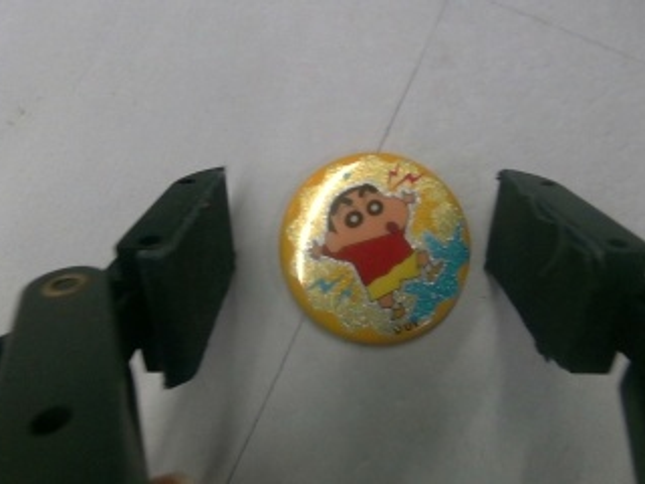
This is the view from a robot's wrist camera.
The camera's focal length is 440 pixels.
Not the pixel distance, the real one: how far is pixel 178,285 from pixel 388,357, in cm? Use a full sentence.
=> A straight line from pixel 178,285 to pixel 388,357 would be 5.2 cm long.
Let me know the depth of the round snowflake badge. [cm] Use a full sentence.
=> I'd need a view that shows the round snowflake badge, and this one doesn't.
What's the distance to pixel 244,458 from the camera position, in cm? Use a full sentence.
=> Seen from the camera, pixel 244,458 lies at a depth of 9.6 cm.
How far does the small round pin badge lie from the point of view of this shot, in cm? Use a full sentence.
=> The distance from the camera to the small round pin badge comes out to 9.8 cm.
